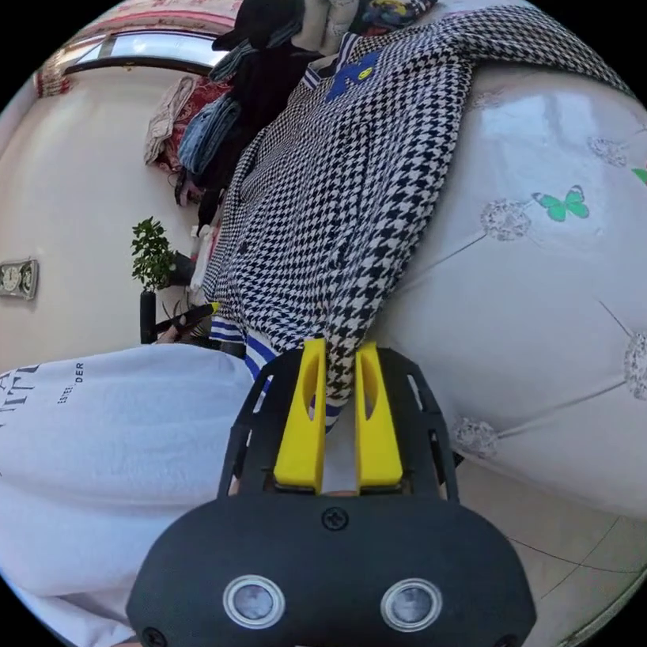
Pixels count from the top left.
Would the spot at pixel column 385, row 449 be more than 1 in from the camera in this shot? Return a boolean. True
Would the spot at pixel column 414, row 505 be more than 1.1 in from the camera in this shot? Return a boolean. True
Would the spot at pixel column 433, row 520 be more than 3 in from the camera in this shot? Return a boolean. False
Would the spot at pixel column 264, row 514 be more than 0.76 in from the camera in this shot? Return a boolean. True
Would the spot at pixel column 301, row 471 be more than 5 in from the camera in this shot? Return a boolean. False
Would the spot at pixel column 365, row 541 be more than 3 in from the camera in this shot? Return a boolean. False
